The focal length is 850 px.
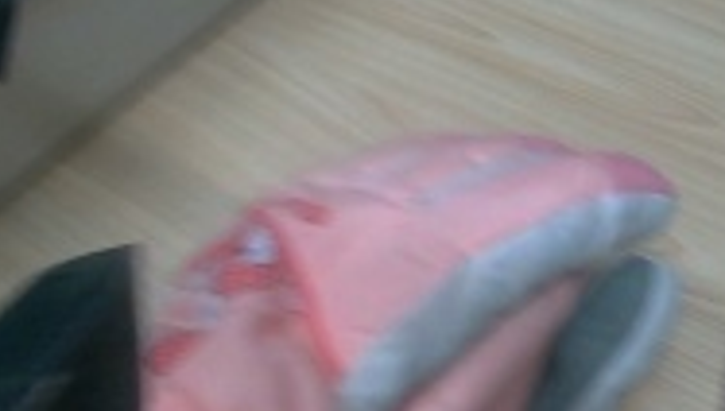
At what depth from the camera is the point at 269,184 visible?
32.6cm

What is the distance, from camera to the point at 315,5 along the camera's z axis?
0.399 metres

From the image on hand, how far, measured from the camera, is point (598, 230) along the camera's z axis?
7.68 inches

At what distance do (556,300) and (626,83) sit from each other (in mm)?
175

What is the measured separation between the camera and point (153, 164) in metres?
0.340

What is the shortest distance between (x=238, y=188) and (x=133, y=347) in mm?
242

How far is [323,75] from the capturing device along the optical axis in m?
0.365

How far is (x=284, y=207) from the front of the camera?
202mm

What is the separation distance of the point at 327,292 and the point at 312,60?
0.209m

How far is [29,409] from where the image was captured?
63 mm

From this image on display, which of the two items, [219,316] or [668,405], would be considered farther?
[668,405]

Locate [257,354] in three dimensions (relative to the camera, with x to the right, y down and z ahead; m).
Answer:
(-0.021, 0.030, 0.166)

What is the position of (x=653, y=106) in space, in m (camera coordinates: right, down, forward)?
(0.114, -0.038, 0.333)

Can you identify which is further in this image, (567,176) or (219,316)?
(567,176)

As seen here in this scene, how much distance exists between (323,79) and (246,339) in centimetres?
21.1

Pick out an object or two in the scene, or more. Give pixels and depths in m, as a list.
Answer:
- glove (409, 323): 0.175 m

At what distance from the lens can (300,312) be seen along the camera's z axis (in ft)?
0.590

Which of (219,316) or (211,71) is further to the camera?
(211,71)
